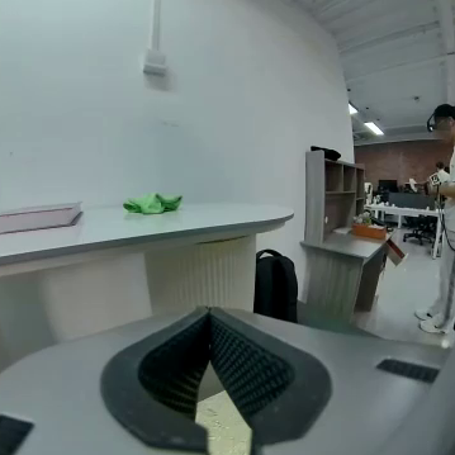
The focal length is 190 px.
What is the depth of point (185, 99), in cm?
70.9
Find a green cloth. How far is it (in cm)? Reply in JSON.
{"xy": [155, 203], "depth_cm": 39.5}
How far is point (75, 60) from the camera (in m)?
0.492
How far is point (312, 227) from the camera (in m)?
1.141
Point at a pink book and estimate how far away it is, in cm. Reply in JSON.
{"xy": [31, 218], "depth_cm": 24.4}
